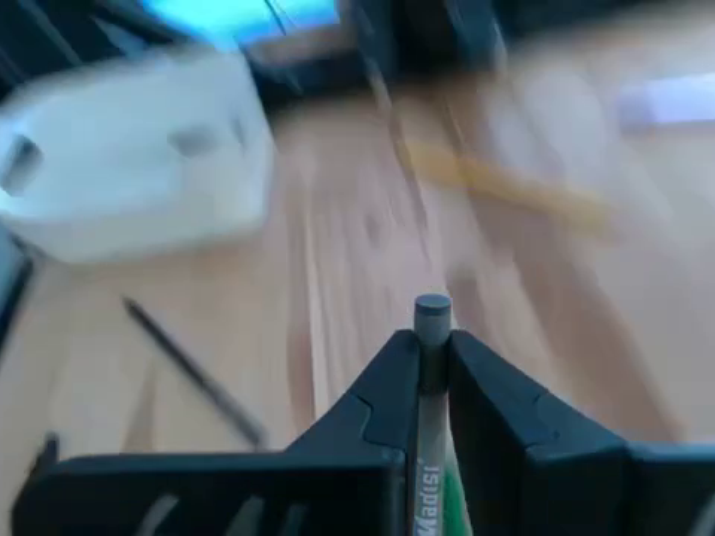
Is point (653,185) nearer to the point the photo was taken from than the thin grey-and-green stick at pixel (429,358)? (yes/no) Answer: no
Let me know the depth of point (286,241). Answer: 0.355 metres, roughly.
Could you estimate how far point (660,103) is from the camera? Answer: Looks like 0.345 metres.
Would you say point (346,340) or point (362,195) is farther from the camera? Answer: Point (362,195).
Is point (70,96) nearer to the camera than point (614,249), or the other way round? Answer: Point (614,249), I think.
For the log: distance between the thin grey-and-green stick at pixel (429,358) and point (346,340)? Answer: I'd say 0.194 metres.
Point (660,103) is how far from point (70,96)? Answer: 0.465 metres or so.
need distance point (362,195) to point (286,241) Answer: About 0.066 metres.
